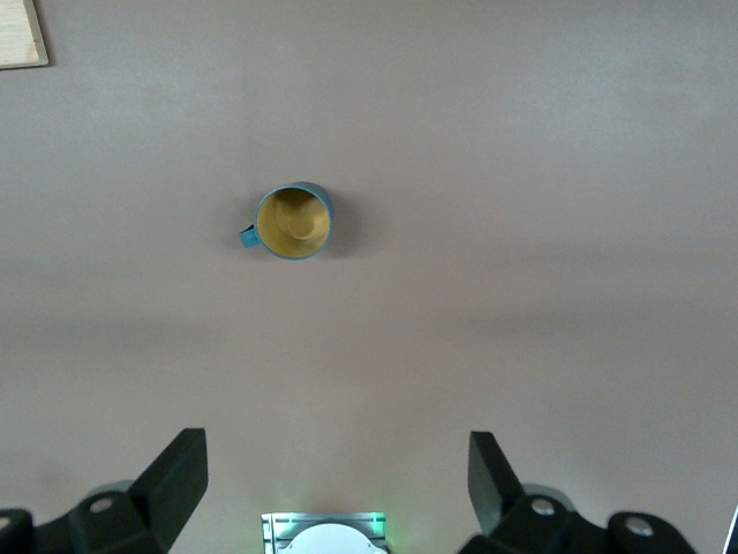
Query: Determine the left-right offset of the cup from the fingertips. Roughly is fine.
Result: Left 3 inches
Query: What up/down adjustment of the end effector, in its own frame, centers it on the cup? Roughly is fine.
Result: Up 3 inches
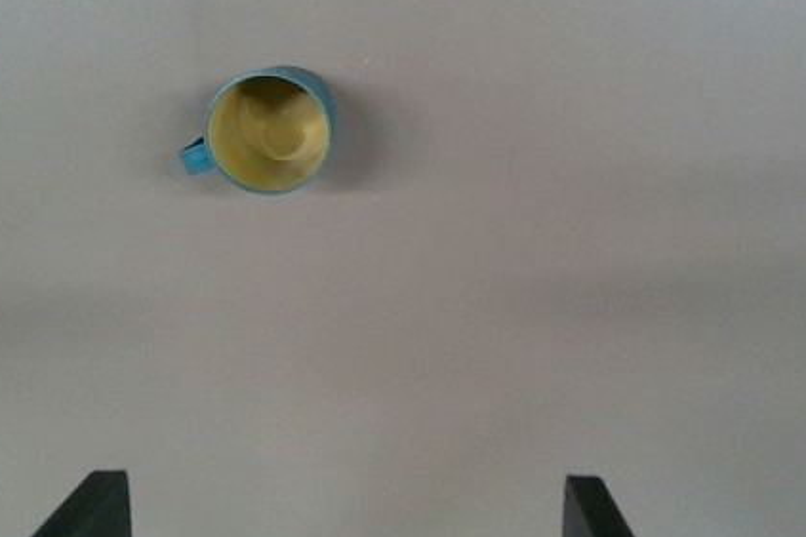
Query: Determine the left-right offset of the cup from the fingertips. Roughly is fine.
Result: Left 4 inches
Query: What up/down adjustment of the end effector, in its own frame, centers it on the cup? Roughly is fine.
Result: Up 3 inches
